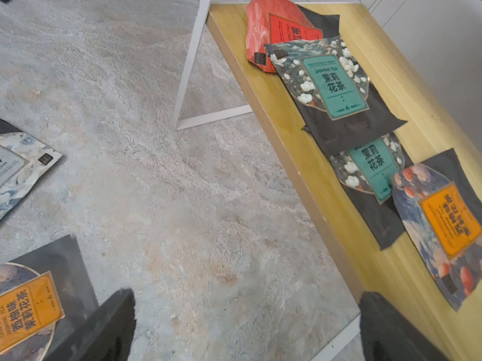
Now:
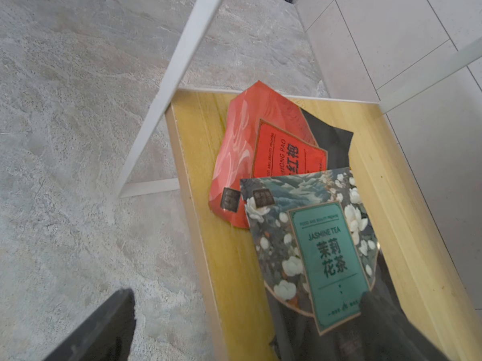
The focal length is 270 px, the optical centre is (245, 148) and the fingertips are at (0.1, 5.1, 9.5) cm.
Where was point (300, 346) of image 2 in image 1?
[320, 124]
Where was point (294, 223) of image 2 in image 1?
[304, 64]
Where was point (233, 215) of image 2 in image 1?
[263, 66]
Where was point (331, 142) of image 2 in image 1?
[324, 25]
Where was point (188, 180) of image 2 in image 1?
[231, 51]
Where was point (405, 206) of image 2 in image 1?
[393, 66]
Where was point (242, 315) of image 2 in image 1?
[282, 115]
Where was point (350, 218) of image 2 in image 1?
[344, 63]
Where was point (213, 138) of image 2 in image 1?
[241, 29]
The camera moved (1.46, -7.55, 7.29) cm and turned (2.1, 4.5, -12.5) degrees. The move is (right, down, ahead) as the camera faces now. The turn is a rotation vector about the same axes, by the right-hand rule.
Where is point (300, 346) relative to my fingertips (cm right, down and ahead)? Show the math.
In image 1: (320, 124)
Lens distortion: small, but non-square pixels can throw off triangulation
Depth by eye ≈ 11.2 cm
Right of the camera ≈ 2.3 cm
Down from the camera ≈ 7.6 cm
Offset = (right, down, depth) − fingertips = (2.3, 7.6, 11.2) − (0.1, 5.1, 9.5) = (2.2, 2.5, 1.7) cm
Is that point where the fingertips would close? no
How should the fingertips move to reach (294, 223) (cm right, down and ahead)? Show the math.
In image 1: (304, 64)
Lens distortion: small, but non-square pixels can throw off triangulation
Depth by eye ≈ 13.3 cm
Right of the camera ≈ 2.4 cm
Down from the camera ≈ 3.4 cm
Offset = (right, down, depth) − fingertips = (2.4, 3.4, 13.3) − (0.1, 5.1, 9.5) = (2.3, -1.7, 3.8) cm
Is that point where the fingertips would close? no
